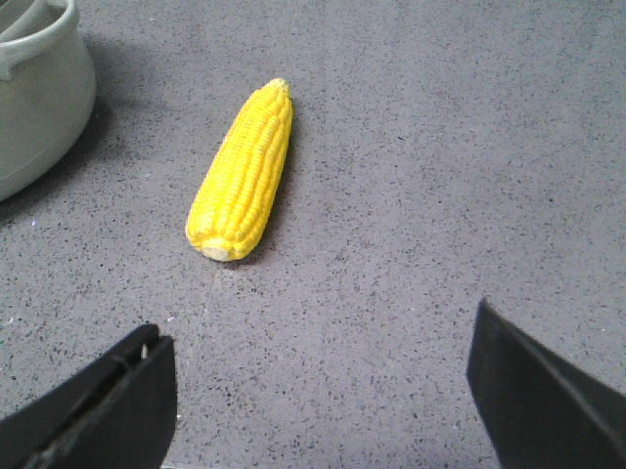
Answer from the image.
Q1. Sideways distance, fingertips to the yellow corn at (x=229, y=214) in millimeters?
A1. Just about 56 mm left.

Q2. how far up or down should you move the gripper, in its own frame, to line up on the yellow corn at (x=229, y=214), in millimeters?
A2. The gripper should go 32 mm down.

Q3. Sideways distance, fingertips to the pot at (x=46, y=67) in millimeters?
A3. Just about 186 mm left.

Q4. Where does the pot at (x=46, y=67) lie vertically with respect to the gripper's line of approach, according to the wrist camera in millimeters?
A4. The pot at (x=46, y=67) is 54 mm up.

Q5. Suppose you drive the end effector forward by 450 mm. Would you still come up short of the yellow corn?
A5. no

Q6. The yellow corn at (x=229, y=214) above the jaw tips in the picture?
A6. Yes.

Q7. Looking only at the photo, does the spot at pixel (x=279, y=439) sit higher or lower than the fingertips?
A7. In the photo, the spot at pixel (x=279, y=439) appears lower than the fingertips.

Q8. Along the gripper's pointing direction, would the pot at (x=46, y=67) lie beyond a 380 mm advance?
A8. no

